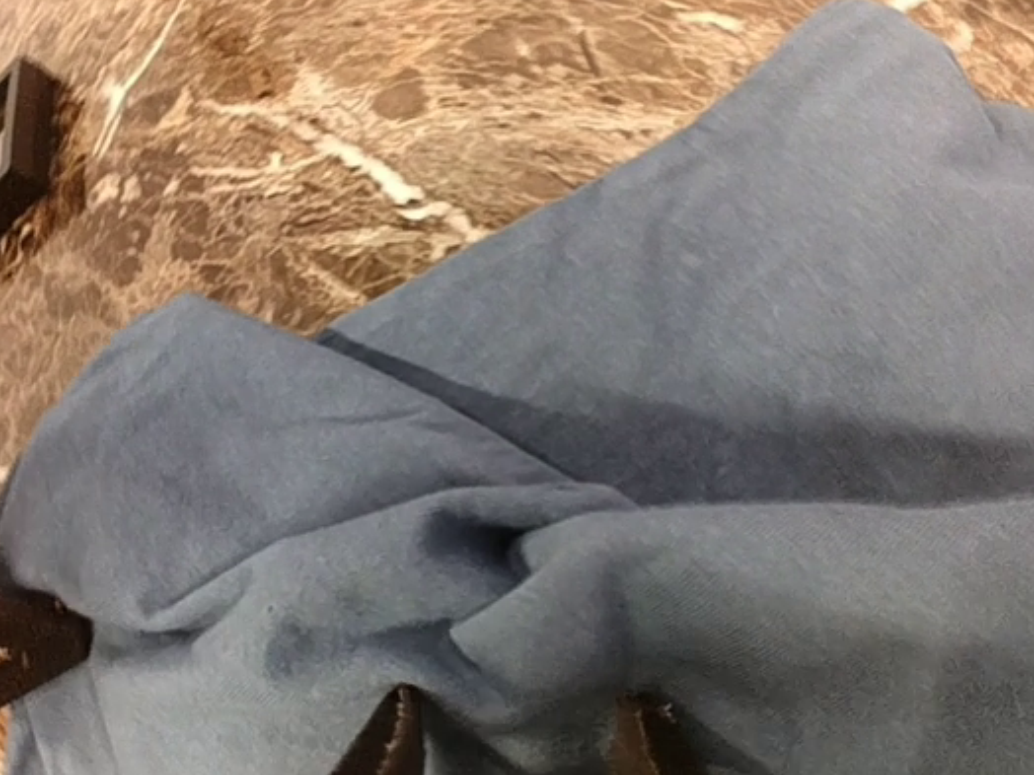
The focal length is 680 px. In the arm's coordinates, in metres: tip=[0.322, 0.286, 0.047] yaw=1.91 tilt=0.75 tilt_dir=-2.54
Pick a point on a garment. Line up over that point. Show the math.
Garment: pixel (776, 436)
Where the gripper would land: (521, 721)
Error right in the picture ≈ 0.041 m
Error up in the picture ≈ 0.045 m
Picture right, in the arm's axes = (cos(yaw), sin(yaw)) = (cos(1.91), sin(1.91)) = (-0.333, 0.943)
Picture up, in the arm's axes = (-sin(yaw), cos(yaw)) = (-0.943, -0.333)
Move = error right × picture right + error up × picture up = 0.041 × (-0.333, 0.943) + 0.045 × (-0.943, -0.333) = (-0.056, 0.024) m
New position = tip + move = (0.322, 0.286) + (-0.056, 0.024) = (0.266, 0.310) m
Distance to move = √((-0.056)² + 0.024²) = 0.061 m
Lined up already (within 0.02 m)? 0.061 ≥ 0.02, so no
